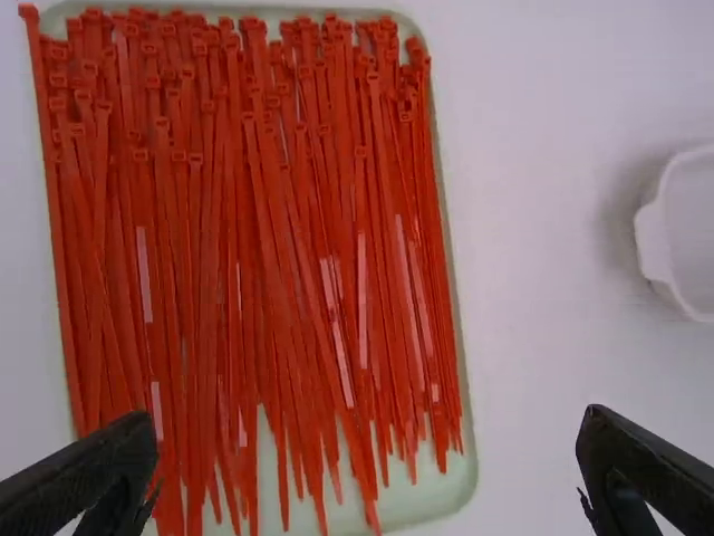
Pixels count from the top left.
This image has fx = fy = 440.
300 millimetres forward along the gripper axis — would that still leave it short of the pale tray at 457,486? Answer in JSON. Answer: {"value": false}
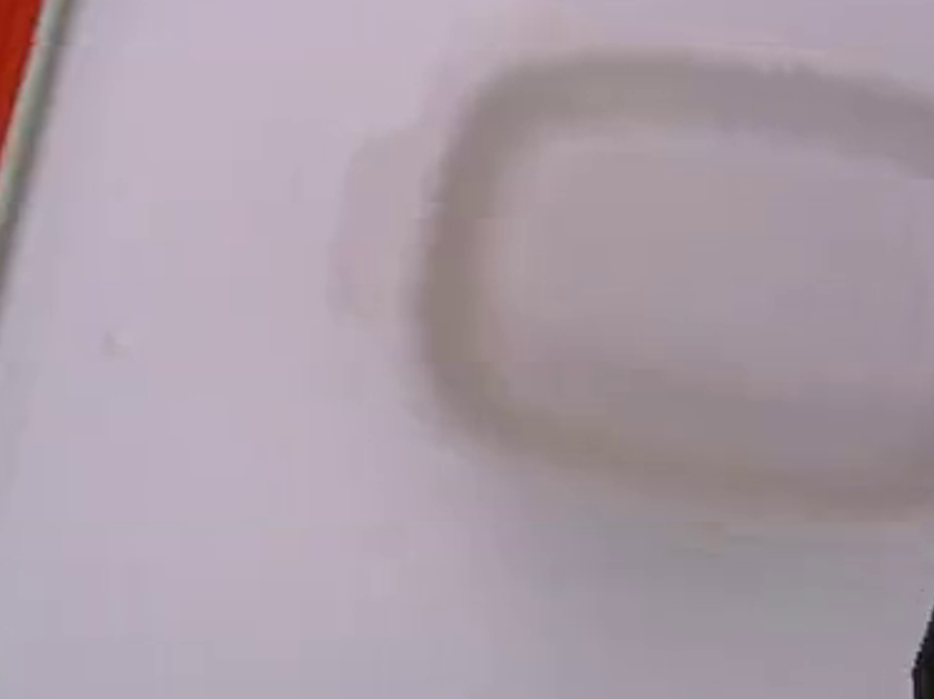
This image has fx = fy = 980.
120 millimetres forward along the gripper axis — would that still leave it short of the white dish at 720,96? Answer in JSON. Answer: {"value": true}
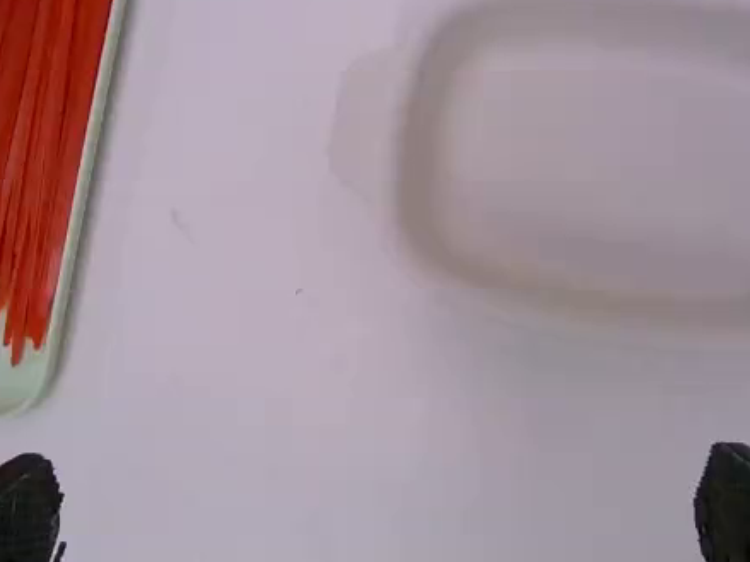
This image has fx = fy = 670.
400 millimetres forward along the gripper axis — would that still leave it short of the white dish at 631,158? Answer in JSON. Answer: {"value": false}
